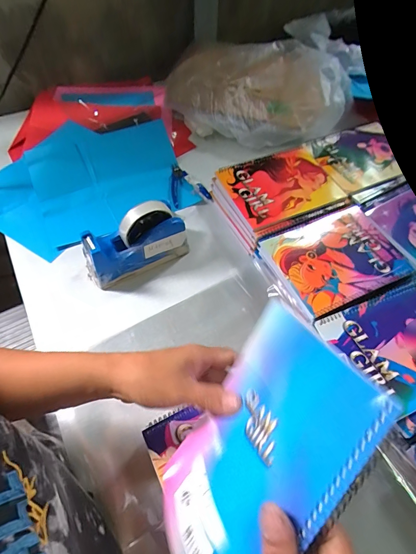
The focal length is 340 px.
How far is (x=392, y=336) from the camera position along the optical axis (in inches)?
18.29

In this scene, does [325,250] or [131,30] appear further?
[131,30]

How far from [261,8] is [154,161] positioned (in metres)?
0.621

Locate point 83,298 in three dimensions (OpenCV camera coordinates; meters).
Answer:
(-0.201, 0.035, 0.540)

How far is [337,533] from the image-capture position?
0.191 meters

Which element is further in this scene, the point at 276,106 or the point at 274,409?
the point at 276,106

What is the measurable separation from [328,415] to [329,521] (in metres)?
0.055

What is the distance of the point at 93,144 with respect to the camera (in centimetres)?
65.2

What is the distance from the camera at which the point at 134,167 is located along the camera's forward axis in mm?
659

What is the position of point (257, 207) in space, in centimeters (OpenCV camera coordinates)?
(8.5, -12.0, 57.7)

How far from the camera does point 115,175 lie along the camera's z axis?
650 millimetres

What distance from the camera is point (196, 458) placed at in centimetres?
28.6

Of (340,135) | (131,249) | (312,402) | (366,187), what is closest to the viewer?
(312,402)

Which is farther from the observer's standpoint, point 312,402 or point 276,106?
point 276,106

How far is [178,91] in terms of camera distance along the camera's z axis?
0.739 meters

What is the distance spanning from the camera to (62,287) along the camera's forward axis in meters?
0.545

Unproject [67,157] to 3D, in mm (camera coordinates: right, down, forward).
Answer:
(-266, -227, 633)

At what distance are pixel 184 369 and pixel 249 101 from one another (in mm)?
634

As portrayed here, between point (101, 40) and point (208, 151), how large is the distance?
0.392m

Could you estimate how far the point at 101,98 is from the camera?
0.775 meters

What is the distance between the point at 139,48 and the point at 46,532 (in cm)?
101.8

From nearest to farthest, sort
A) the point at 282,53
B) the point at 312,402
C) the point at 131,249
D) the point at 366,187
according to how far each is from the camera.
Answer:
the point at 312,402 < the point at 131,249 < the point at 366,187 < the point at 282,53

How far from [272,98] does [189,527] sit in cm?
74.7
